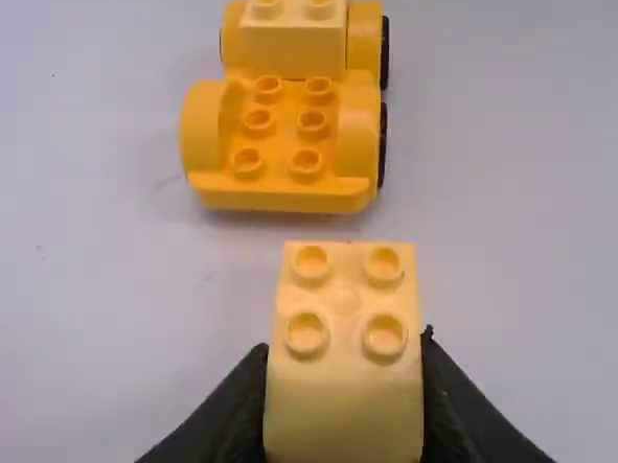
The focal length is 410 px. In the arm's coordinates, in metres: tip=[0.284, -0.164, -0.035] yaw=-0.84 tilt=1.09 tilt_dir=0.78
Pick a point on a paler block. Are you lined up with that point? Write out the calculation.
Paler block: at (295, 35)
Spot straight below the gripper: (345, 364)
Error right in the picture ≈ -0.013 m
Error up in the picture ≈ 0.092 m
Picture right, in the arm's axes = (cos(yaw), sin(yaw)) = (cos(-0.84), sin(-0.84)) = (0.667, -0.745)
Picture up, in the arm's axes = (-sin(yaw), cos(yaw)) = (0.745, 0.667)
Move = error right × picture right + error up × picture up = -0.013 × (0.667, -0.745) + 0.092 × (0.745, 0.667) = (0.060, 0.071) m
New position = tip + move = (0.284, -0.164) + (0.060, 0.071) = (0.344, -0.093) m
Distance to move = √(0.060² + 0.071²) = 0.093 m
Lined up (within 0.02 m)? 0.093 ≥ 0.02, so no
